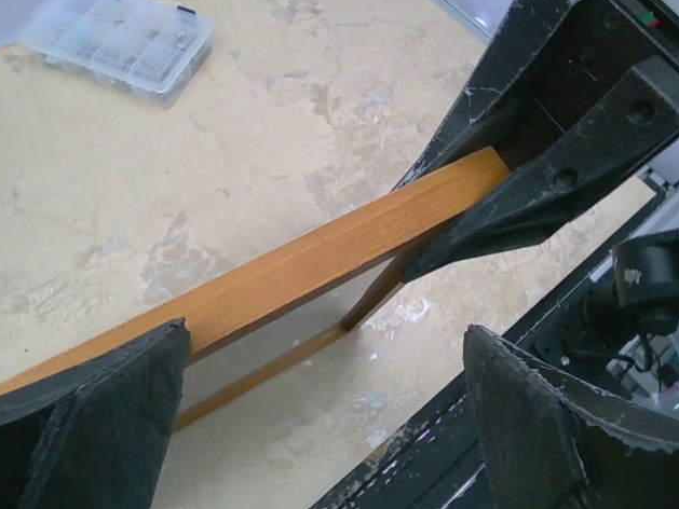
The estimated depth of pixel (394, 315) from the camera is 51 cm.
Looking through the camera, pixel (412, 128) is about 63 cm away.
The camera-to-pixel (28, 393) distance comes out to 9 cm.
